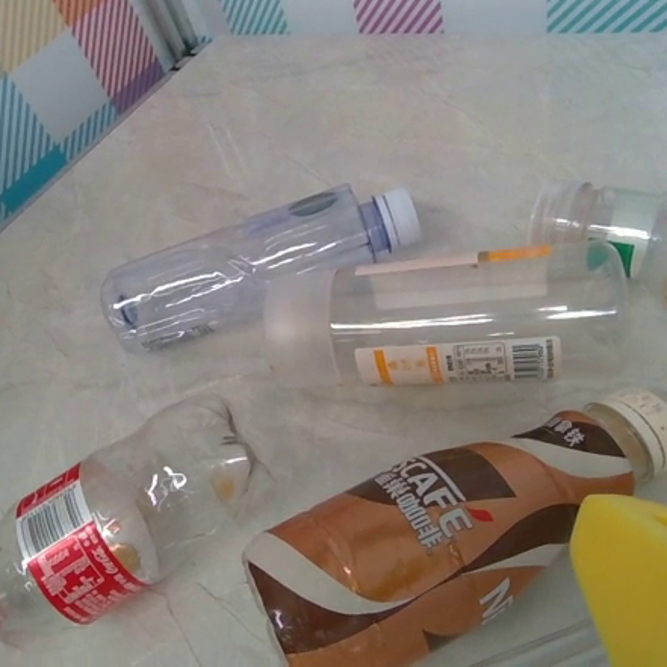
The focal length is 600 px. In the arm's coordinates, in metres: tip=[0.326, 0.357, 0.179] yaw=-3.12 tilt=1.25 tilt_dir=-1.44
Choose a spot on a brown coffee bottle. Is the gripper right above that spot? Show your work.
Brown coffee bottle: at (439, 545)
Where the gripper would land: below the image
Error right in the image ≈ 0.020 m
Error up in the image ≈ 0.038 m
Image right, in the arm's axes = (cos(yaw), sin(yaw)) = (cos(-3.12), sin(-3.12)) = (-1.000, -0.022)
Image up, in the arm's axes = (-sin(yaw), cos(yaw)) = (0.022, -1.000)
Move = error right × image right + error up × image up = 0.020 × (-1.000, -0.022) + 0.038 × (0.022, -1.000) = (-0.019, -0.038) m
Goal = tip + move = (0.326, 0.357) + (-0.019, -0.038) = (0.307, 0.319) m
Length of the move = √((-0.019)² + (-0.038)²) = 0.042 m
Lined up (within 0.02 m)? 0.042 ≥ 0.02, so no
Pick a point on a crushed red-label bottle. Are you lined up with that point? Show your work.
Crushed red-label bottle: at (120, 524)
Where the gripper would land: below the image
Error right in the image ≈ -0.101 m
Error up in the image ≈ 0.063 m
Image right, in the arm's axes = (cos(yaw), sin(yaw)) = (cos(-3.12), sin(-3.12)) = (-1.000, -0.022)
Image up, in the arm's axes = (-sin(yaw), cos(yaw)) = (0.022, -1.000)
Move = error right × image right + error up × image up = -0.101 × (-1.000, -0.022) + 0.063 × (0.022, -1.000) = (0.102, -0.061) m
Goal = tip + move = (0.326, 0.357) + (0.102, -0.061) = (0.428, 0.296) m
Length of the move = √(0.102² + (-0.061)²) = 0.119 m
Lined up (within 0.02 m)? 0.119 ≥ 0.02, so no
